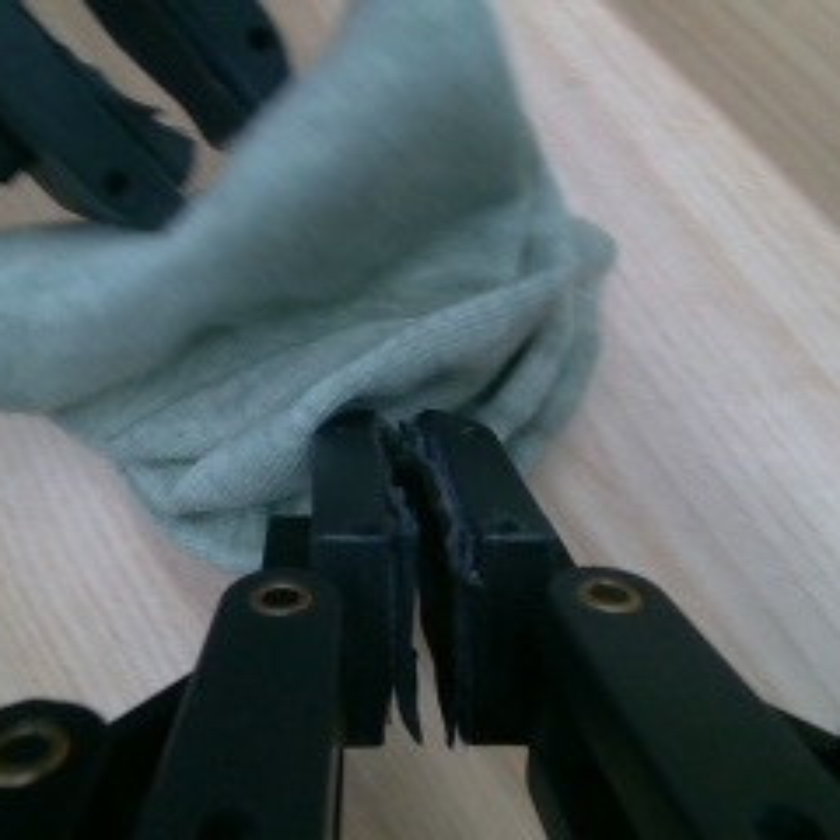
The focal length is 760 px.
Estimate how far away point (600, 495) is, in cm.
11.7
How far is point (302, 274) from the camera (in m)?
0.094
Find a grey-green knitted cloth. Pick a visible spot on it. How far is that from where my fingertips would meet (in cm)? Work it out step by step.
Where the fingertips would meet: at (391, 464), depth ~ 11.2 cm
Grey-green knitted cloth: at (372, 278), depth ~ 9.4 cm
Forward = object depth - fingertip depth = 9.4 - 11.2 = -1.8 cm
Right of the fingertips ~ -0.4 cm
Down from the fingertips ~ -2.4 cm
Total distance = sqrt(forward**2 + right**2 + down**2) = sqrt((-1.8)**2 + (-0.4)**2 + (-2.4)**2) = 3.0 cm
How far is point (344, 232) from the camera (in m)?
0.092
